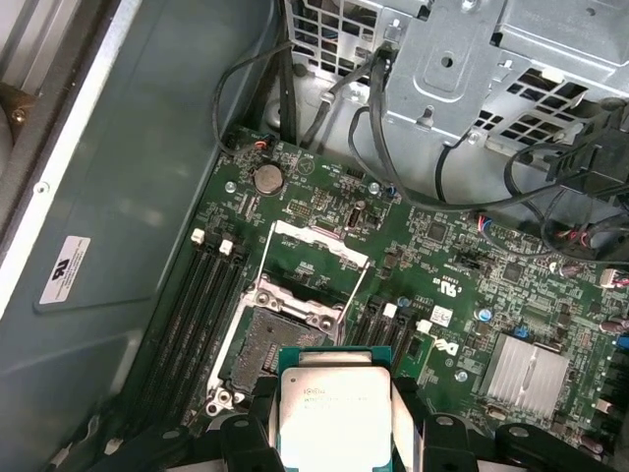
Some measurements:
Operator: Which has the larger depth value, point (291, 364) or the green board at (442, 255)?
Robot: the green board at (442, 255)
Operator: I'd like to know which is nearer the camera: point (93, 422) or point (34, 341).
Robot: point (34, 341)
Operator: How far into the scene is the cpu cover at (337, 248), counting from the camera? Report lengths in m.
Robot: 0.271 m
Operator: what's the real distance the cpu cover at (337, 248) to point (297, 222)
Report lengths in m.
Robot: 0.033 m
